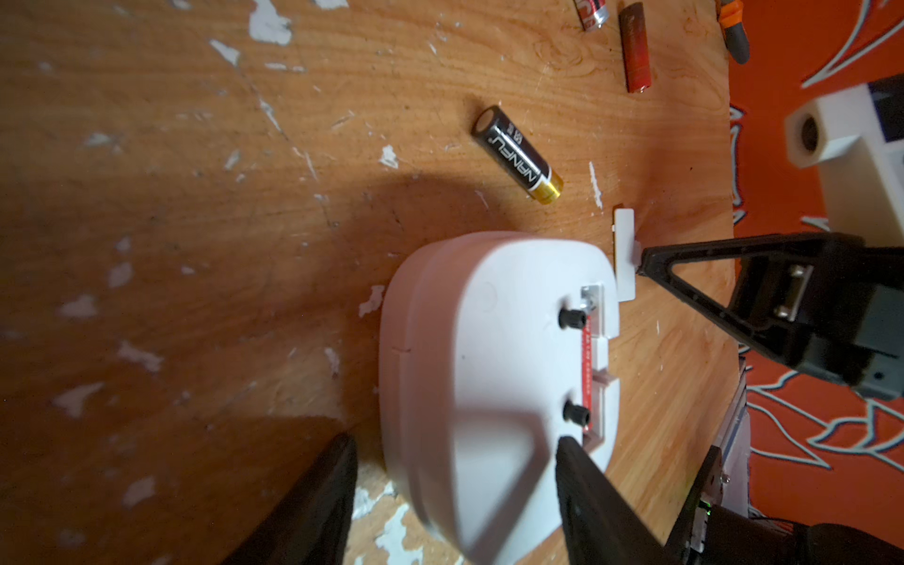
Horizontally, is the gripper to the left or right of the black-and-gold AA battery at (494, 130) in the frame?
Left.

Toward the black-and-gold AA battery at (494, 130): must the red battery at (635, 52) shift left or right in the frame?
Left.

When the red battery at (635, 52) is moved over to the black-and-gold AA battery at (494, 130), does it end up farther from the camera or closer to it?
Closer.

